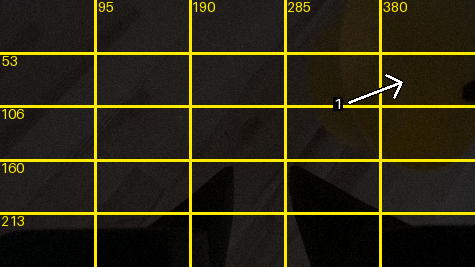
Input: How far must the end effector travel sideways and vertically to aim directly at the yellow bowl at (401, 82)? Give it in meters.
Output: Right 0.104 m / up 0.031 m.
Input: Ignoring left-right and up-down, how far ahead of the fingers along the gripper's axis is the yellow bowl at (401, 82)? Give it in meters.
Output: 0.079 m.
